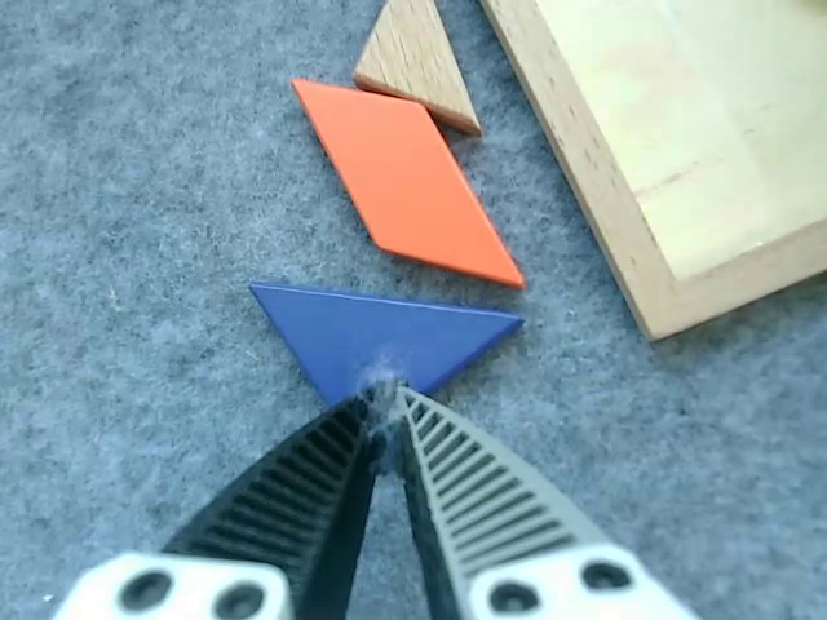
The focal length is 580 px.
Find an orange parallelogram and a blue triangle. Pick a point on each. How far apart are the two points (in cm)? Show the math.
Orange parallelogram: at (420, 209), depth ≈ 13.4 cm
Blue triangle: at (352, 341), depth ≈ 13.4 cm
Gap across the image ≈ 3.4 cm
Depth gap = 13.4 - 13.4 = 0.0 cm
Total distance = √(gap across the image² + depth gap²) = √(3.4² + 0.0²) = 3.4 cm
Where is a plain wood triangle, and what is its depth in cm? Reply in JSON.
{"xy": [408, 61], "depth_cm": 13.8}
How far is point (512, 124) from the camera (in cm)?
14.1
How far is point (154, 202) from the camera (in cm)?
15.8
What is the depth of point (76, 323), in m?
0.160
